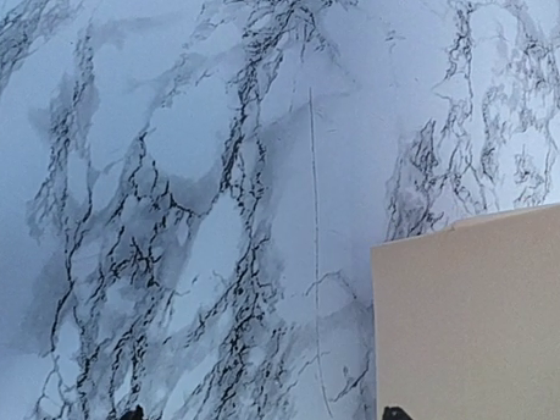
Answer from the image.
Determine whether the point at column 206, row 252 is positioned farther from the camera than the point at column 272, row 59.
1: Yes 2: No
2
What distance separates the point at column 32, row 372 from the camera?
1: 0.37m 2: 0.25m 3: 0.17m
3
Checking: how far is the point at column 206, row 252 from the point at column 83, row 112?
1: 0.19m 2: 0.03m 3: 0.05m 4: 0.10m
4
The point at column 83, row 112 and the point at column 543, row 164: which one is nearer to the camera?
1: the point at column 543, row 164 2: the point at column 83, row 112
2
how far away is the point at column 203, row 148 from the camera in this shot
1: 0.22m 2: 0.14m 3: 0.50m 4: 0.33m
1
